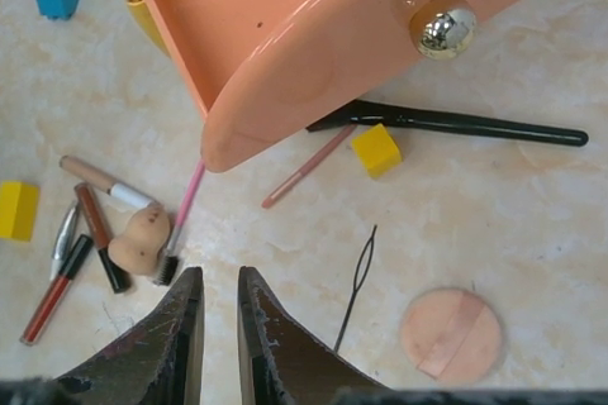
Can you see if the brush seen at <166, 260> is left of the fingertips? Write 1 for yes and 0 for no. 1
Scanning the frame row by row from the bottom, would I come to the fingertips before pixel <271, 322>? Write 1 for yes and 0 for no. 0
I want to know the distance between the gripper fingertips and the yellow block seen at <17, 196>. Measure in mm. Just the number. 380
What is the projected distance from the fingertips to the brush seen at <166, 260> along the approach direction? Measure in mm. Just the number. 163
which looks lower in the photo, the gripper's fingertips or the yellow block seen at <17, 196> the gripper's fingertips
